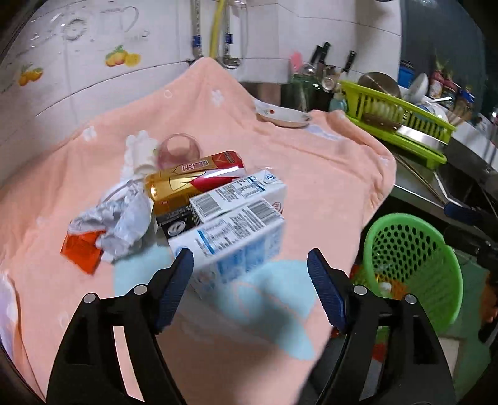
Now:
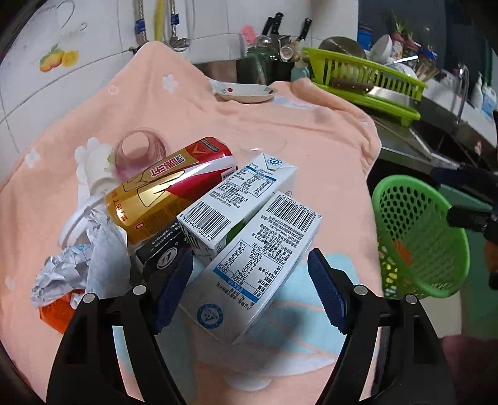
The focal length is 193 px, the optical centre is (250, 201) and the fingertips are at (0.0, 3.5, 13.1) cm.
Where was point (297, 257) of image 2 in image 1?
[252, 238]
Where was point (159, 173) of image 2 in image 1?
[188, 169]
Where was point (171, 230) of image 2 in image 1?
[184, 209]
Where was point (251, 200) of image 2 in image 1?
[240, 199]
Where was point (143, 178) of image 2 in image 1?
[175, 171]
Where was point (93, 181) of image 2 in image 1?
[137, 165]
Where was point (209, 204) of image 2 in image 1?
[212, 196]
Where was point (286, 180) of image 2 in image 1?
[271, 192]
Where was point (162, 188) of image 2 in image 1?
[187, 181]
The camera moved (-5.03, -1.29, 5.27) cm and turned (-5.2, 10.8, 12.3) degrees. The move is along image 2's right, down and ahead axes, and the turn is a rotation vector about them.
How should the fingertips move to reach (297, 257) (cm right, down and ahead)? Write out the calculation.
Match in image 1: (252, 238)
Lens distortion: small
Without the rotation = (252, 238) rotated by (5.2, -10.8, -12.3) degrees = (222, 223)
Parallax in x = 222 - 297 = -75 px
Pixels from centre = 222 - 250 = -28 px
Depth = (focal length * move right - pixels from centre * move ahead) / parallax = (193 * (-5.03) - (-28) * 5.27) / (-75) = (-970.79 - (-147.56)) / (-75) = -823.23 / (-75) = 11.0 cm
Right of the camera ≈ 2.8 cm
Down from the camera ≈ 3.4 cm
From the fingertips = (right, down, depth) - fingertips = (2.8, 3.4, 11.0) - (0.0, 3.5, 13.1) = (2.8, -0.1, -2.1) cm
If I closed now, would that point be between the fingertips? maybe
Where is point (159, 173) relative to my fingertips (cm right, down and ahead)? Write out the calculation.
Match in image 1: (188, 169)
Lens distortion: too large to triangulate
Estimated depth ≈ 17.1 cm
Right of the camera ≈ -8.9 cm
Down from the camera ≈ -2.8 cm
From the fingertips = (right, down, depth) - fingertips = (-8.9, -2.8, 17.1) - (0.0, 3.5, 13.1) = (-8.9, -6.3, 4.0) cm
If I closed now, would that point be between the fingertips? no
